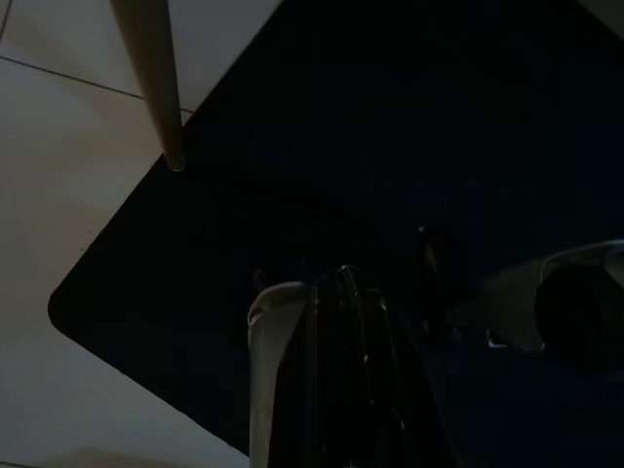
- Depth reading at the table leg at 151,79?
Options: 115.9 cm | 66.0 cm | 37.6 cm | 21.4 cm
- 37.6 cm
- Depth reading at the surface at 254,30?
Options: 63.9 cm | 108.3 cm
- 63.9 cm
- Depth reading at the surface at 97,79?
Options: 314.6 cm | 181.5 cm | 60.4 cm | 104.7 cm
- 60.4 cm
- Depth reading at the surface at 216,289?
Options: 110.7 cm | 61.7 cm
- 61.7 cm
- Depth reading at the surface at 147,240?
Options: 31.1 cm | 60.8 cm
- 60.8 cm
- Depth reading at the surface at 59,69?
Options: 86.4 cm | 41.8 cm | 124.2 cm | 60.1 cm
- 60.1 cm
